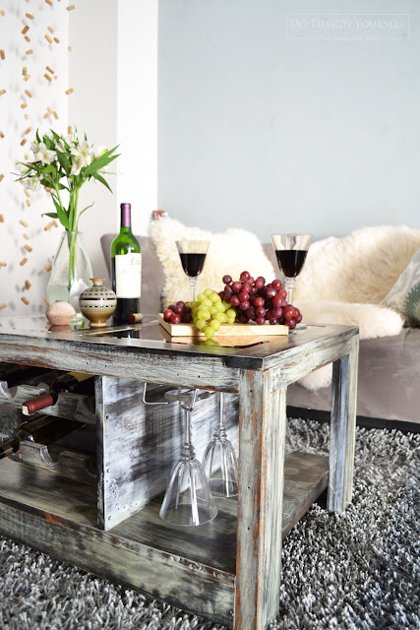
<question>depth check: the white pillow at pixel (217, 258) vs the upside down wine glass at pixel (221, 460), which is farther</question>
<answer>white pillow</answer>
